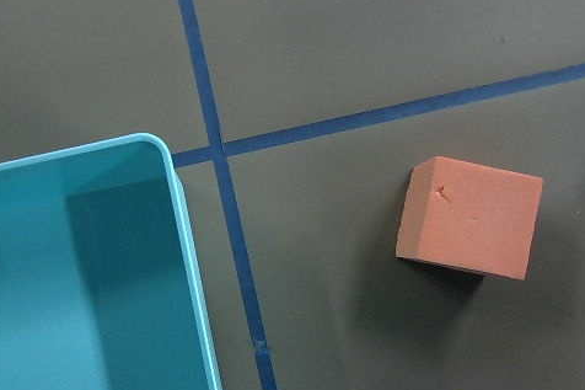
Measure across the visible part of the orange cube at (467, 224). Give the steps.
Actual size ≈ 6.0 cm
Edges: (459, 269), (479, 165)
Apparent size = √((479 − 459)² + (269 − 165)²) = 106 px
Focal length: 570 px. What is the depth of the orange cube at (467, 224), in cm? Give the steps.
Distance = focal length × actual size / apparent size = 570 × 6.0 / 106 = 32.3 cm
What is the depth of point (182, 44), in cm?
39.1
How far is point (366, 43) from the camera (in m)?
0.389
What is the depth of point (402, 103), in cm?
38.8
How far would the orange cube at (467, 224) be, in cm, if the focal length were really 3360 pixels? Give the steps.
Distance = focal length × actual size / apparent size = 3360 × 6.0 / 106 = 190.2 cm
